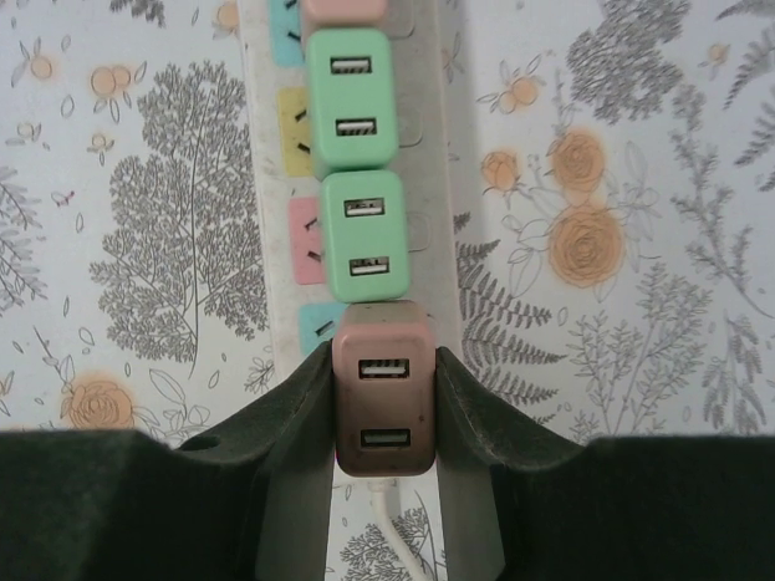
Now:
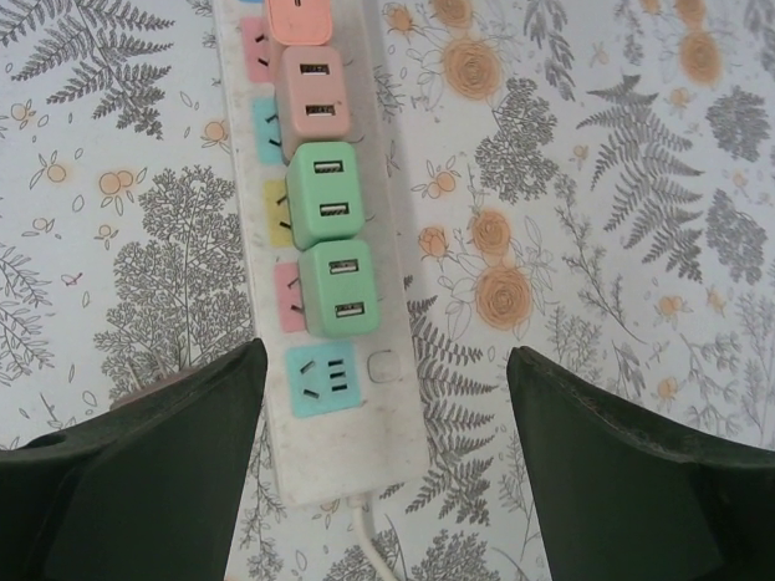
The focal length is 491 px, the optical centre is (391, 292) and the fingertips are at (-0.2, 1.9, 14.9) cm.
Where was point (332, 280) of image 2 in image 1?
[347, 225]
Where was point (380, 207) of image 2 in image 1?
[428, 126]
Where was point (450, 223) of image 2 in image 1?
[525, 147]
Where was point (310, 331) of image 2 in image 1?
[328, 286]
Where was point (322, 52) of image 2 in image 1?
out of view
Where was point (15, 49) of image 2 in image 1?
out of view
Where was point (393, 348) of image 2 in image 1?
[432, 313]
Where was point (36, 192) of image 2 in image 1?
[19, 90]
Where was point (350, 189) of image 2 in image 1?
[379, 100]
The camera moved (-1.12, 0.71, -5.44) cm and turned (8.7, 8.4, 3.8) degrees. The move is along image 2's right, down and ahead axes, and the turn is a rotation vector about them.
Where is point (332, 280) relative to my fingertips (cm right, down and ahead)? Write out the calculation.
Same point in image 1: (347, 225)
Lens distortion: small
Corrected for the turn = (347, 225) rotated by (-8.7, -8.4, -3.8) degrees = (272, 305)
Disparity in x = 272 − 332 = -60 px
Pixels from centre = 272 − 391 = -119 px
Depth = (focal length × move right − pixels from centre × move ahead) ÷ disparity = (491 × (-1.12) − (-119) × (-5.44)) ÷ (-60) = (-549.92 − 647.36) ÷ (-60) = -1197.28 ÷ (-60) = 20.0 cm
Right of the camera = (x − centre x) × depth ÷ focal length = (332 − 391) × 20.0 ÷ 491 = -2.4 cm
Down from the camera = (y − centre y) × depth ÷ focal length = (280 − 292) × 20.0 ÷ 491 = -0.5 cm
Offset = (right, down, depth) − fingertips = (-2.4, -0.5, 20.0) − (-0.2, 1.9, 14.9) = (-2.2, -2.4, 5.1) cm
Between the fingers? no
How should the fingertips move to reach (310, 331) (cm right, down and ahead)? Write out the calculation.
Same point in image 1: (328, 286)
Lens distortion: small
Corrected for the turn = (328, 286) rotated by (-8.7, -8.4, -3.8) degrees = (254, 369)
Disparity in x = 254 − 310 = -56 px
Pixels from centre = 254 − 391 = -137 px
Depth = (focal length × move right − pixels from centre × move ahead) ÷ disparity = (491 × (-1.12) − (-137) × (-5.44)) ÷ (-56) = (-549.92 − 745.28) ÷ (-56) = -1295.2 ÷ (-56) = 23.1 cm
Right of the camera = (x − centre x) × depth ÷ focal length = (310 − 391) × 23.1 ÷ 491 = -3.8 cm
Down from the camera = (y − centre y) × depth ÷ focal length = (331 − 292) × 23.1 ÷ 491 = 1.8 cm
Offset = (right, down, depth) − fingertips = (-3.8, 1.8, 23.1) − (-0.2, 1.9, 14.9) = (-3.6, -0.1, 8.2) cm
Between the fingers? no
